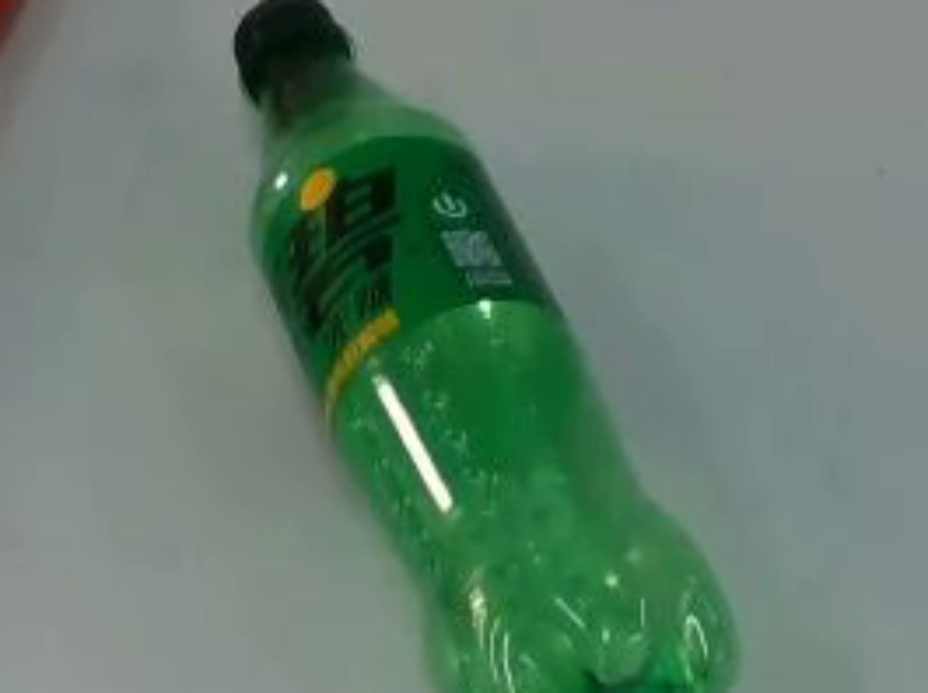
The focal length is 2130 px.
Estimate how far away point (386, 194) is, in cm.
49.1
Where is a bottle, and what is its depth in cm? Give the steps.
Pixel: (579, 617)
Opposite edges: (344, 454), (564, 330)
Span in the image = sqrt((564 - 344)^2 + (454 - 330)^2) = 253 px
Actual span: about 5.6 cm
Distance from the camera = focal length * actual span / span in the image = 2130 * 5.6 / 253 = 47.1 cm
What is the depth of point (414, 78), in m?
0.614
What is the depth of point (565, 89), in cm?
61.0
